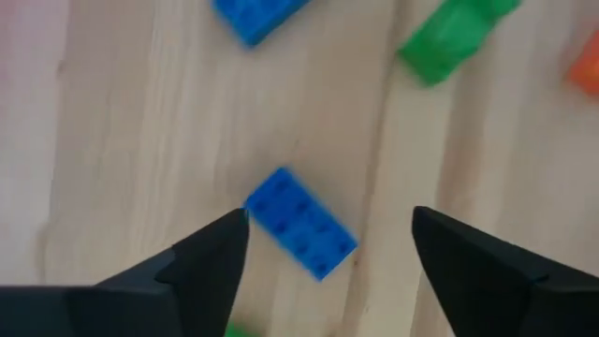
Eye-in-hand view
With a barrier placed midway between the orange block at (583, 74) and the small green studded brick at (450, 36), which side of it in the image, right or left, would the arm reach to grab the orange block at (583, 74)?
right
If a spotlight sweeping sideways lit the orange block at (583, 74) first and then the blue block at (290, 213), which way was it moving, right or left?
left
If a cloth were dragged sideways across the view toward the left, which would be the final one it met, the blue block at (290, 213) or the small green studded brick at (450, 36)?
the blue block
